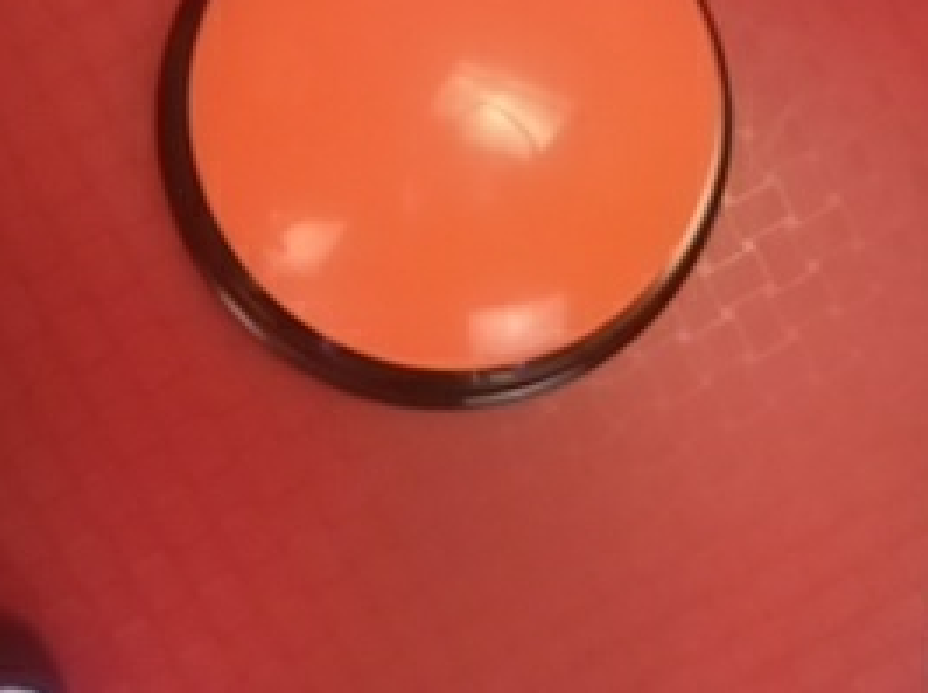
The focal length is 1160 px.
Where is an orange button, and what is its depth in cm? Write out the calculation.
Position in the image: (449, 120)
Opposite edges: (197, 21), (715, 194)
Apparent size = sqrt((715 - 197)^2 + (194 - 21)^2) = 546 px
Real size ≈ 7.3 cm
Depth = focal length * real size / apparent size = 1160 * 7.3 / 546 = 15.5 cm
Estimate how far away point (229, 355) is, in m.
0.184
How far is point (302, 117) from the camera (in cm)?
15.1
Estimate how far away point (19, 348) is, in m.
0.181
